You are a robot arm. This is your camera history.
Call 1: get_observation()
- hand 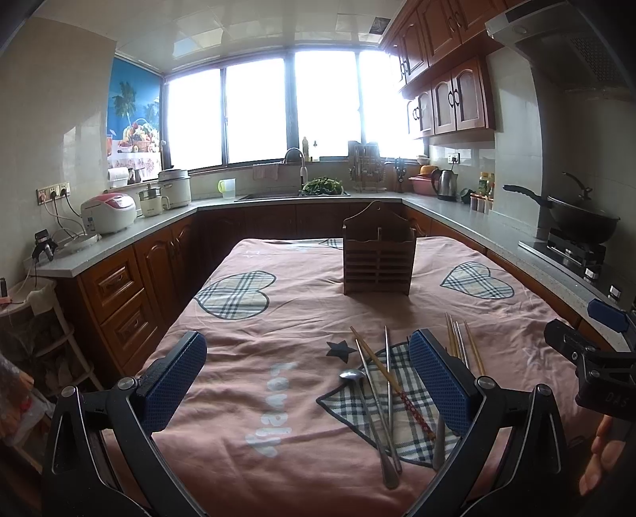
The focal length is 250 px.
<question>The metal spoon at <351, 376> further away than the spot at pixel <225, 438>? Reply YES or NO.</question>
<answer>YES.</answer>
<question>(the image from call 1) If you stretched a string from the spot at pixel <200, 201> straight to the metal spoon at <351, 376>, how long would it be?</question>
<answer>Approximately 2.041 meters.</answer>
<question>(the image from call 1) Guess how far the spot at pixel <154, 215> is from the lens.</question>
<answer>Approximately 1.429 meters.</answer>
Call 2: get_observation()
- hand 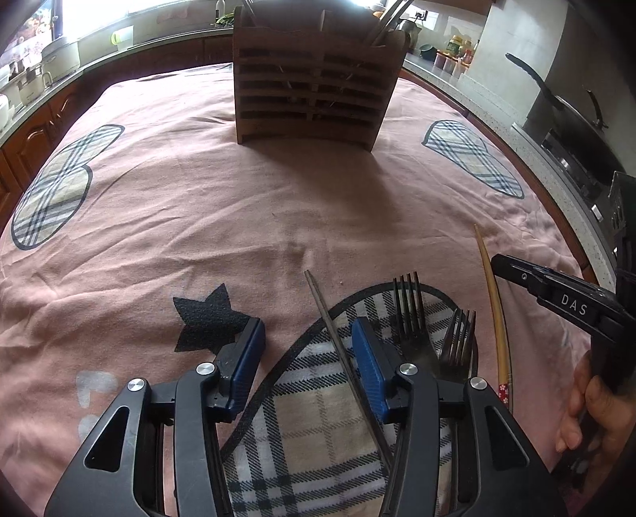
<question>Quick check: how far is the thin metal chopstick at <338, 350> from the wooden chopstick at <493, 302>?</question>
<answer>Approximately 0.136 meters.</answer>
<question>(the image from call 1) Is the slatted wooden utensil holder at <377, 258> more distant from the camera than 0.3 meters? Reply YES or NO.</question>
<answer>YES.</answer>
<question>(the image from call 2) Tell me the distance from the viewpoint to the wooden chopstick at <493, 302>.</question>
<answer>Approximately 0.152 meters.</answer>
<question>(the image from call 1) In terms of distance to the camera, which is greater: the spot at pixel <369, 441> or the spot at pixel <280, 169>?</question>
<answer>The spot at pixel <280, 169>.</answer>
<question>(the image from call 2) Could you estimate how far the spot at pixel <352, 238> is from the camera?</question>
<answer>Approximately 0.163 meters.</answer>
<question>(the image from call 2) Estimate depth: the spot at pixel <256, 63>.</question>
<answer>Approximately 0.150 meters.</answer>
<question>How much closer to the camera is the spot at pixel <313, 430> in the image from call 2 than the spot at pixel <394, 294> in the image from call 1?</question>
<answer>0.391 meters.</answer>
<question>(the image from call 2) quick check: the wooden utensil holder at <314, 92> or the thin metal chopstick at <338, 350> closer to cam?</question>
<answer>The thin metal chopstick.</answer>
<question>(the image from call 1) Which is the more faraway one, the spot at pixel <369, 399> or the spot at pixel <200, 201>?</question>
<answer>The spot at pixel <200, 201>.</answer>
